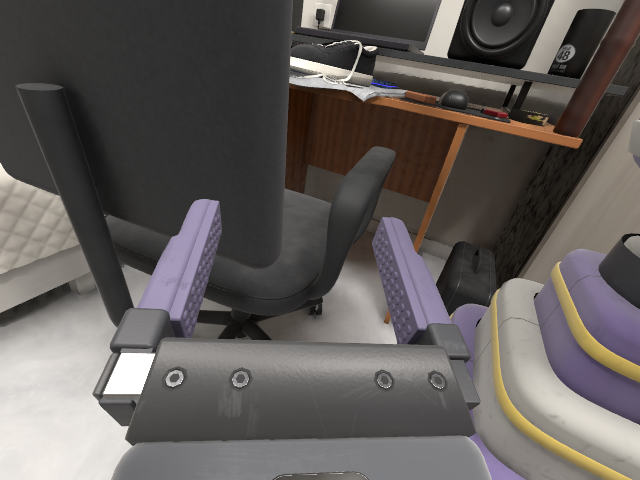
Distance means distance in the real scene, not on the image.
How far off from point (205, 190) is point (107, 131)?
0.375ft

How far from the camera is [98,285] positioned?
1.221ft

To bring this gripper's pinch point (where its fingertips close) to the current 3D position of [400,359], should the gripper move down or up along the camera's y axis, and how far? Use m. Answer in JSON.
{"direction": "down", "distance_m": 0.036}

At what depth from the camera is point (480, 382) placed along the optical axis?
296mm

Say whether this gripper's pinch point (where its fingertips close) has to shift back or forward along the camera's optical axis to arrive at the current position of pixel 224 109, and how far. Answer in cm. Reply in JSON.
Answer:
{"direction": "forward", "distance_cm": 9.6}

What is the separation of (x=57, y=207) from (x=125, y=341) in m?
0.935

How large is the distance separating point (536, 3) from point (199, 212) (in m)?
0.895

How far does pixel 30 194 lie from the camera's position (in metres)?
0.692

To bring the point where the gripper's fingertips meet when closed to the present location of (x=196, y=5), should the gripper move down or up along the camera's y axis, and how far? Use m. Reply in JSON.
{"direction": "up", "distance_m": 0.147}

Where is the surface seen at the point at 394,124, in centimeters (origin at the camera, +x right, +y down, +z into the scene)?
(33.1, -51.3, 129.6)

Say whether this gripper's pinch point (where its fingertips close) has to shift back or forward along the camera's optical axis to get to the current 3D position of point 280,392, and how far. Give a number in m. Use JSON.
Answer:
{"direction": "back", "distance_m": 0.070}

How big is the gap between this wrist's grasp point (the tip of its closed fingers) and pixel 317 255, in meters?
0.446

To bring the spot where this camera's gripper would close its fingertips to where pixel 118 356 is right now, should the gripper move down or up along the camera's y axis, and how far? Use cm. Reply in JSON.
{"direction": "down", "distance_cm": 3.5}

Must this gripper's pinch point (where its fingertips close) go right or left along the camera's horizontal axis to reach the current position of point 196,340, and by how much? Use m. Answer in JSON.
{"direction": "left", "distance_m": 0.020}

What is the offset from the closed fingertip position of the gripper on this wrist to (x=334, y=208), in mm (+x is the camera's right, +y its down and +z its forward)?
(28, -36, 272)

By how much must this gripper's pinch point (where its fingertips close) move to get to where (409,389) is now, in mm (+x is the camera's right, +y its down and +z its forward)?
(28, 41, -65)

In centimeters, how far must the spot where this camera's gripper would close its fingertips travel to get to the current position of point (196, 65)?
16.9

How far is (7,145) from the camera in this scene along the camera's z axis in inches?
14.37

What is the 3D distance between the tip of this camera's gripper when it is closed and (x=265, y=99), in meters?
0.136

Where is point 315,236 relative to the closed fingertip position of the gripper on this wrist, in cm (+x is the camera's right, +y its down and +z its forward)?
(-0.2, 0.0, 49.7)
